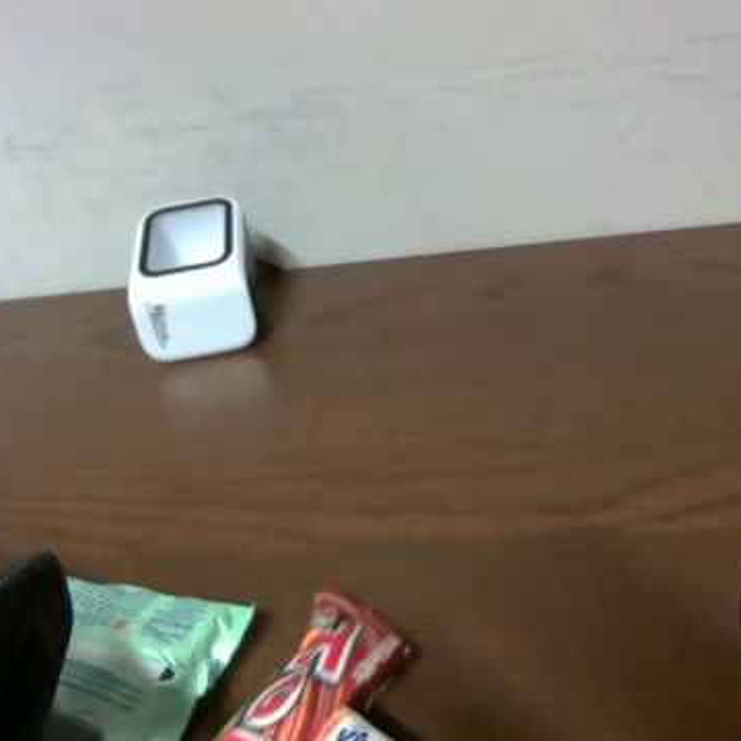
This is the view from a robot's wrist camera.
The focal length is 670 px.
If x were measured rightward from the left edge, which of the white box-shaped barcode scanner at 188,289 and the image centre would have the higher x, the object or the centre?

the centre

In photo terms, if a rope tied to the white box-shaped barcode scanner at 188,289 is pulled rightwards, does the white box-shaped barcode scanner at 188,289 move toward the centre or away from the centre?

toward the centre

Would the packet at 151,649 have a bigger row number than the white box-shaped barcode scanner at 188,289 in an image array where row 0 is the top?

yes

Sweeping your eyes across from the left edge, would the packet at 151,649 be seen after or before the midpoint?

before

